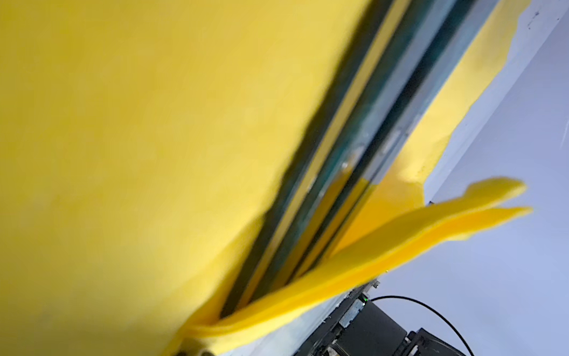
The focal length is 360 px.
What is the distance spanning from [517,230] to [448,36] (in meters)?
0.658

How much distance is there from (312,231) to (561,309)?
69.1 centimetres

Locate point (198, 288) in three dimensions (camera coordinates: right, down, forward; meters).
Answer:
(-0.019, 0.022, 0.077)

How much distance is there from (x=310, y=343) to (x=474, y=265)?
0.411 metres

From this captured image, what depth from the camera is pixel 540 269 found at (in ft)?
2.134

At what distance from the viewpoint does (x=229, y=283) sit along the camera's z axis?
8.9 centimetres

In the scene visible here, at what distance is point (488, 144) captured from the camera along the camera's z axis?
2.079 ft

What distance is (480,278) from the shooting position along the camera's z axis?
2.280 ft

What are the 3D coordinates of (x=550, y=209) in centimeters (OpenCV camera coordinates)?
(36.0, 3.9, 62.3)

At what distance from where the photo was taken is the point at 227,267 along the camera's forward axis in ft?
0.270

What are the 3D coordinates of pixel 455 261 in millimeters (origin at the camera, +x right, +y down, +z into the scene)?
(275, 130, 709)

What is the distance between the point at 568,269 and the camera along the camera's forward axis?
631mm

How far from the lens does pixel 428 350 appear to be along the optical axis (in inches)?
17.04

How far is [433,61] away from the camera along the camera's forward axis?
79 mm

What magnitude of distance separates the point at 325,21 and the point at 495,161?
655mm

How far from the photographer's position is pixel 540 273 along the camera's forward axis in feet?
2.139
